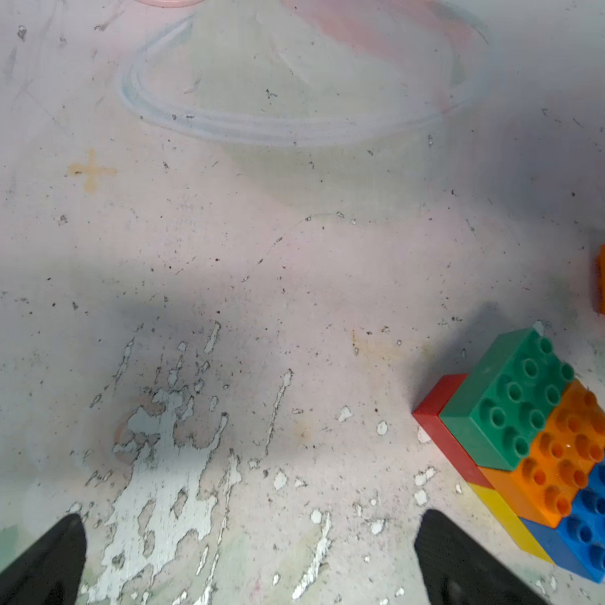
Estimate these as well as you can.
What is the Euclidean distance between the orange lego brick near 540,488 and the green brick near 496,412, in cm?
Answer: Roughly 4cm.
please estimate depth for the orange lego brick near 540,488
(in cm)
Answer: Roughly 15cm.
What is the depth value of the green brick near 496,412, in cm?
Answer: Roughly 15cm.
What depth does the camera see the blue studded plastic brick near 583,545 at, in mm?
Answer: Roughly 153mm.
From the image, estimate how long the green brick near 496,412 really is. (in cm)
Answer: Roughly 7cm.
